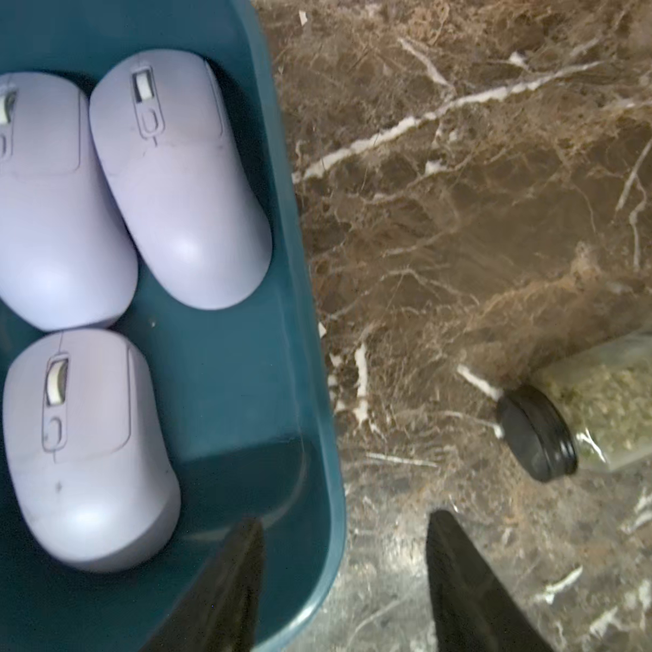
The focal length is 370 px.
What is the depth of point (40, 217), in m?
0.150
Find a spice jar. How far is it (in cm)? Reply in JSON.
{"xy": [626, 401], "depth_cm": 16.7}
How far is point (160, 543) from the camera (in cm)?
17.6
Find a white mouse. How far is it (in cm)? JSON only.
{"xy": [199, 227], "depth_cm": 15.9}
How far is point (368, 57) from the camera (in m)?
0.192
